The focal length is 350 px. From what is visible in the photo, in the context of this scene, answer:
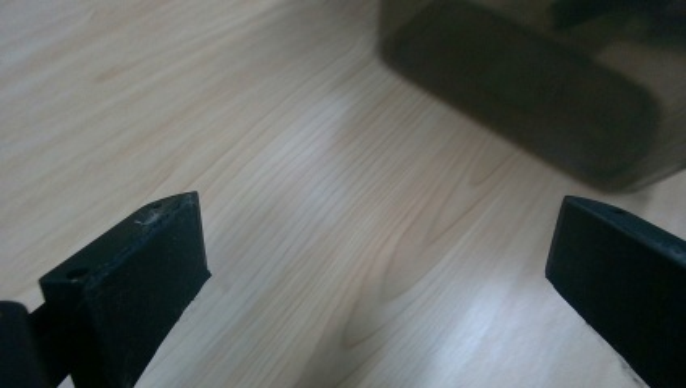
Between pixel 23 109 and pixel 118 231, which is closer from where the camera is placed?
pixel 118 231

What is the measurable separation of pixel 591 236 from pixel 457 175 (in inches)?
5.54

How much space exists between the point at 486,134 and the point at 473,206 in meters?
0.06

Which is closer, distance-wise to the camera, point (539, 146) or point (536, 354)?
point (536, 354)

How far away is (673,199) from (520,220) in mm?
105

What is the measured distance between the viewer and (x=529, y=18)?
0.29 meters

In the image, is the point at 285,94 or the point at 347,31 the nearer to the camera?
the point at 285,94

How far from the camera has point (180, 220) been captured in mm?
75

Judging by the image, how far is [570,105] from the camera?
0.810 feet

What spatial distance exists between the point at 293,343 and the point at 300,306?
0.02 meters

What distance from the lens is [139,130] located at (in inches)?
8.23

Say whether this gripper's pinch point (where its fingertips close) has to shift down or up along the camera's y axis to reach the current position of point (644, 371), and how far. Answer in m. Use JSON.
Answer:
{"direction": "down", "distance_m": 0.025}

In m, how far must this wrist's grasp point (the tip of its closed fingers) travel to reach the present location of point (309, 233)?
0.08

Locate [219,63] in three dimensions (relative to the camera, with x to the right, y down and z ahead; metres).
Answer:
(-0.085, -0.090, 0.241)

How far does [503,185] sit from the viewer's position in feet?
0.69

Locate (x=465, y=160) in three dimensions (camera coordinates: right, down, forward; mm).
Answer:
(75, -21, 217)

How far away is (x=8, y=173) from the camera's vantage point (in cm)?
18.9

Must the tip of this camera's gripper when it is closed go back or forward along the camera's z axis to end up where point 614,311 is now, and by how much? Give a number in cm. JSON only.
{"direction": "back", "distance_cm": 4.5}

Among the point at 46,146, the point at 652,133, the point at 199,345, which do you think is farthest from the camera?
the point at 652,133

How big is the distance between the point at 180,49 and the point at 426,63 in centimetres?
17.6

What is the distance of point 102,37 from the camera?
24.5 centimetres

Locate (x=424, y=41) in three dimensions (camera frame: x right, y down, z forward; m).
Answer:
(0.063, -0.118, 0.270)

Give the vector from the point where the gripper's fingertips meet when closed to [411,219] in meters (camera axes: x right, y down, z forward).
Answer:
(0.028, 0.006, 0.081)

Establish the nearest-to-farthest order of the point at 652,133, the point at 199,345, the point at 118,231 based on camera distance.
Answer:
the point at 118,231
the point at 199,345
the point at 652,133

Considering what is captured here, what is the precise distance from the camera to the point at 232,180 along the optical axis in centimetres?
19.7

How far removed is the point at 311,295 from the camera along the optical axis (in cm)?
17.0

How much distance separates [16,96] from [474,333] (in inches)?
11.67
